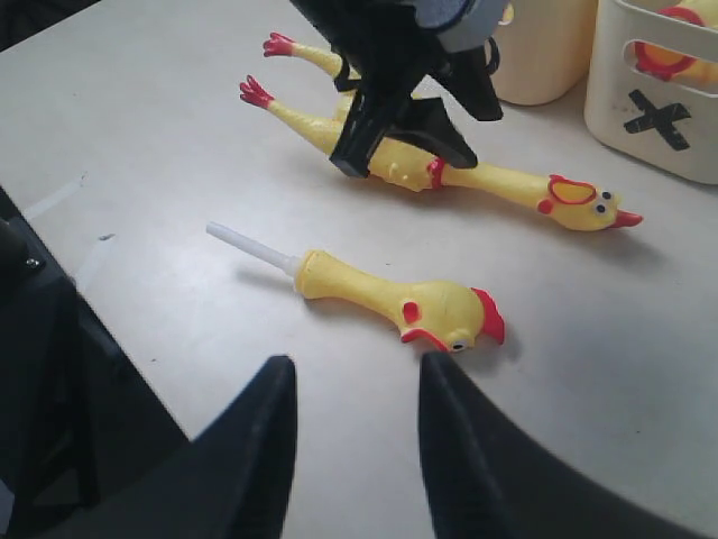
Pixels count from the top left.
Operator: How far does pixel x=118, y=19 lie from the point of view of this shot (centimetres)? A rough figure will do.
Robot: 82
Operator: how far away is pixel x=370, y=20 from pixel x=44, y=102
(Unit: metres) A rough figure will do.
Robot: 0.60
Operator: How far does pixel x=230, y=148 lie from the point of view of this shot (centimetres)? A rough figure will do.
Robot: 60
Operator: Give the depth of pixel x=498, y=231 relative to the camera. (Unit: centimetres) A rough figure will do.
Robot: 48
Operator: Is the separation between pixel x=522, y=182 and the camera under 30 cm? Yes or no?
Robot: No
